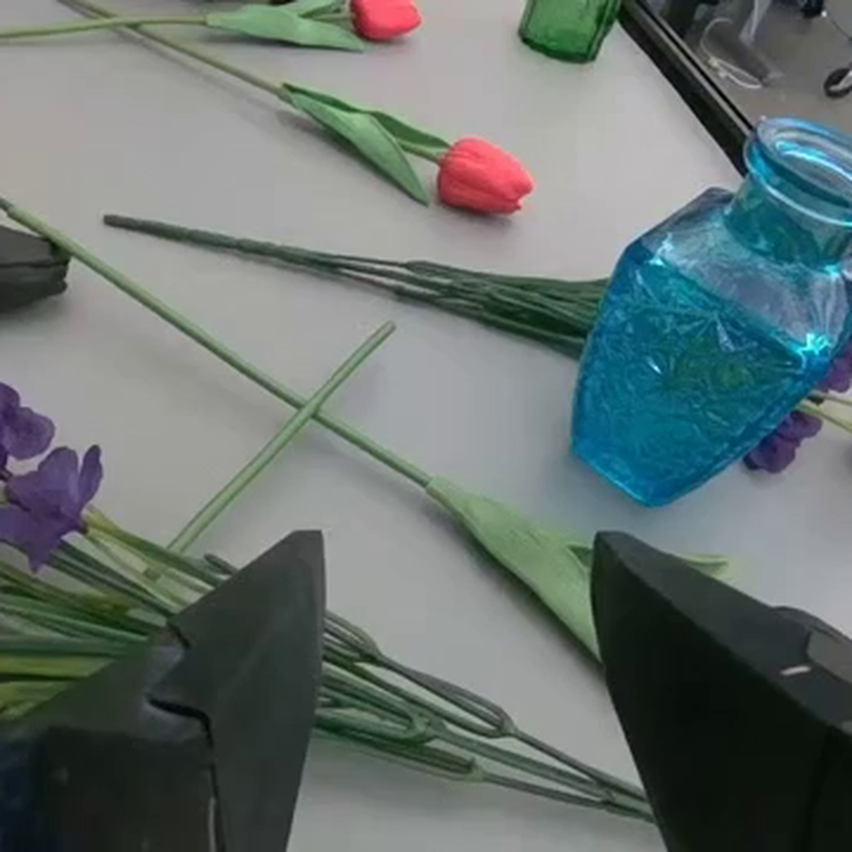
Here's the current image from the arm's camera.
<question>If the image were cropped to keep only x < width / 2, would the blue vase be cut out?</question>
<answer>yes</answer>
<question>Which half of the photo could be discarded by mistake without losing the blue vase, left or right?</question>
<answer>left</answer>
